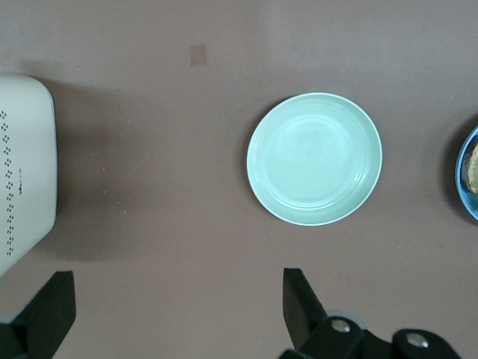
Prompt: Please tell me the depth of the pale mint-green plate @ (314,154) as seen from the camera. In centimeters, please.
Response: 53.2 centimeters

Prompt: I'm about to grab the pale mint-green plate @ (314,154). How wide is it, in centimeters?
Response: 20.1 centimeters

